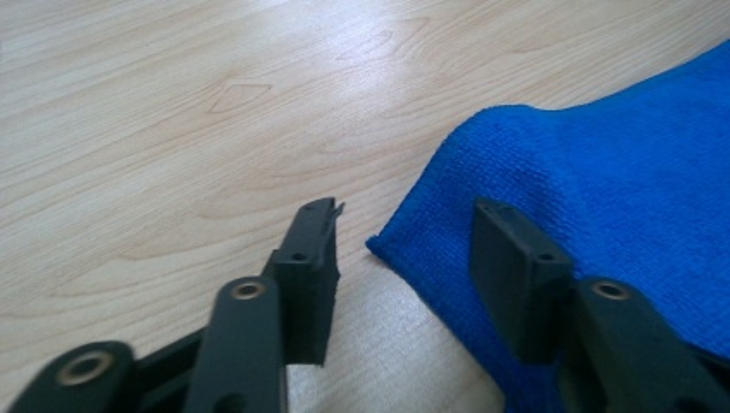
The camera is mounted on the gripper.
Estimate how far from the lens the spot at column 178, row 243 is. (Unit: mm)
136 millimetres
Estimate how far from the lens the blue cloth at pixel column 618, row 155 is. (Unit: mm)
136 millimetres
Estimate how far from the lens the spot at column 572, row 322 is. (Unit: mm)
68 millimetres
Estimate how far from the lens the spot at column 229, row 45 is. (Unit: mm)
199 millimetres
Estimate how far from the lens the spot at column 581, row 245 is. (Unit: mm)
98 millimetres
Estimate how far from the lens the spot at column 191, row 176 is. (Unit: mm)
152 millimetres
